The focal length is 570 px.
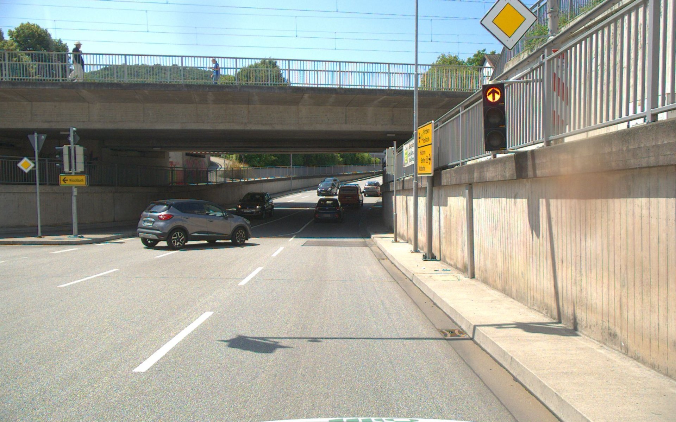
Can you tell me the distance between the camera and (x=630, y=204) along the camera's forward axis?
17.4ft

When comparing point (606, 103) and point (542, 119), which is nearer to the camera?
point (606, 103)

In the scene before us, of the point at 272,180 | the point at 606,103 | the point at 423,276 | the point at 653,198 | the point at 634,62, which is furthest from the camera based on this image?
the point at 272,180

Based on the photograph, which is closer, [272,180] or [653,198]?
[653,198]

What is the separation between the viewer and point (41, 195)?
28.1 meters

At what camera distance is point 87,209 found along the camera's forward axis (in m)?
30.7

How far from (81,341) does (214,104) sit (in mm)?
22811

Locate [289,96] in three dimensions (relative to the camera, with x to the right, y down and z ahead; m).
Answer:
(-2.53, -4.99, 26.89)

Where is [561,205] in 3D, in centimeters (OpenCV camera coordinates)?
(264, -2, 690)

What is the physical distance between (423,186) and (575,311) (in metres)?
10.1

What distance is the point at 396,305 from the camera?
354 inches

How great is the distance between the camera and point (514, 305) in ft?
26.6

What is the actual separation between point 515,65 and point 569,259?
3.24 meters

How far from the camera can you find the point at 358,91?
26835mm

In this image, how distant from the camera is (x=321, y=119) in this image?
29.3m

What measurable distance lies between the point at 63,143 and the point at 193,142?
26.4 ft

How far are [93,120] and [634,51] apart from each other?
26470 millimetres

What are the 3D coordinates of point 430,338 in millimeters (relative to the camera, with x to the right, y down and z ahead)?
(1033, 1485, 6779)

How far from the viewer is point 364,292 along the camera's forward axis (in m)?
10.4

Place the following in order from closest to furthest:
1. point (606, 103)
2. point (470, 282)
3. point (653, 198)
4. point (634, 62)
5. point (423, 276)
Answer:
point (653, 198) < point (634, 62) < point (606, 103) < point (470, 282) < point (423, 276)

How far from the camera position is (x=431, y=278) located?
36.5 ft

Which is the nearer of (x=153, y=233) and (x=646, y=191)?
(x=646, y=191)

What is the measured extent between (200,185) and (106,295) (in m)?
36.0
